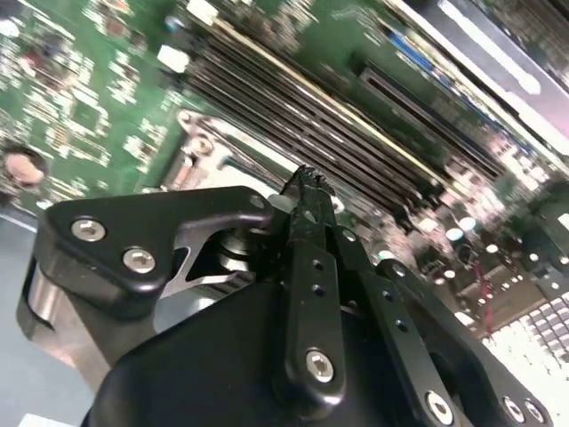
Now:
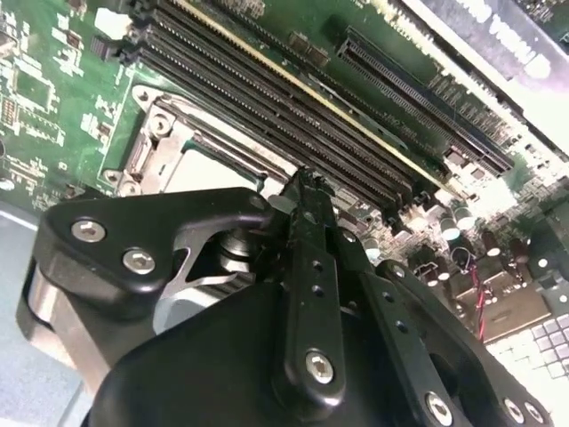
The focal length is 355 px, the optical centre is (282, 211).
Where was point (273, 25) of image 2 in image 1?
[304, 59]
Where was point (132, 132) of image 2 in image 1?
[173, 152]
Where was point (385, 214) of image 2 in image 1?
[397, 218]
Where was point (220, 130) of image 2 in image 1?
[253, 148]
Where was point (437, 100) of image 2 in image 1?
[440, 117]
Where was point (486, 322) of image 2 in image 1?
[491, 312]
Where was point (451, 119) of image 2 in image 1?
[452, 132]
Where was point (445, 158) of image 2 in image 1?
[447, 167]
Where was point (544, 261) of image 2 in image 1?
[534, 256]
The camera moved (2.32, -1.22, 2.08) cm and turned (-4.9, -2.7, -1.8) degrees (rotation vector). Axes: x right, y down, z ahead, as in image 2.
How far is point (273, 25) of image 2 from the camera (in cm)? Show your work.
Match in image 1: (304, 59)
Lens distortion: small
With the camera's turn undone = (304, 59) rotated by (4.9, 2.7, 1.8) degrees = (328, 22)
Disparity in x = 328 - 273 = 55 px
Pixels from centre = 328 - 282 = 46 px
Depth = (focal length × move right - pixels from centre × move ahead) / disparity = (355 × 2.32 - 46 × 2.08) / 55 = (823.6 - 95.68) / 55 = 727.92 / 55 = 13.2 cm
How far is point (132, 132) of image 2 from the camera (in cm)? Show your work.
Match in image 1: (173, 152)
Lens distortion: small
With the camera's turn undone = (173, 152) rotated by (4.9, 2.7, 1.8) degrees = (192, 118)
Disparity in x = 192 - 132 = 60 px
Pixels from centre = 192 - 282 = -90 px
Depth = (focal length × move right - pixels from centre × move ahead) / disparity = (355 × 2.32 - (-90) × 2.08) / 60 = (823.6 - (-187.2)) / 60 = 1010.8 / 60 = 16.8 cm
